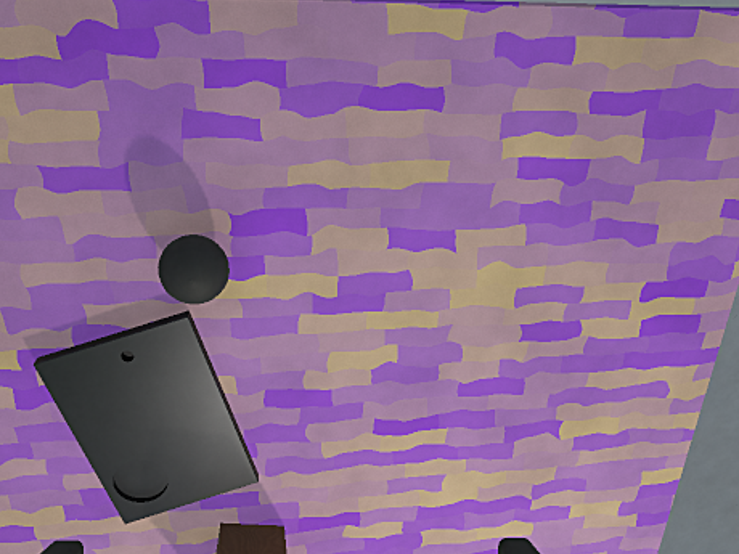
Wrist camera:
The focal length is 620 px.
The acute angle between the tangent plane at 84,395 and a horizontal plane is 0°.
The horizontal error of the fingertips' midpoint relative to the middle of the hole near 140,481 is 8.5 inches.
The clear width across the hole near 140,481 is 1.5 inches.
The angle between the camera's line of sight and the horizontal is 66°.
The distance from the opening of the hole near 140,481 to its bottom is 0.2 inches.
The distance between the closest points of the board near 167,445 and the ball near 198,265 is 0.7 inches.
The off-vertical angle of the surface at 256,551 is 0°.
